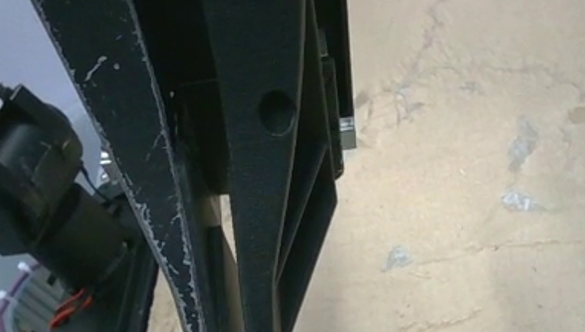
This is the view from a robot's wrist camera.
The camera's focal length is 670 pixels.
What's the camera's distance to the point at <57, 118> (inches)? Just the number.
Answer: 17.4
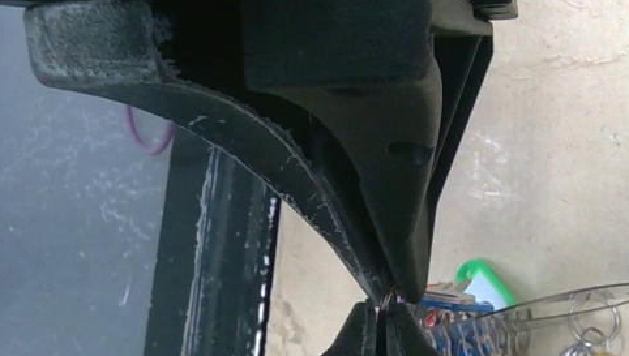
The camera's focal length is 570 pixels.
What's the camera's distance to the point at <580, 274> (inches)? Just the number.
Answer: 10.4
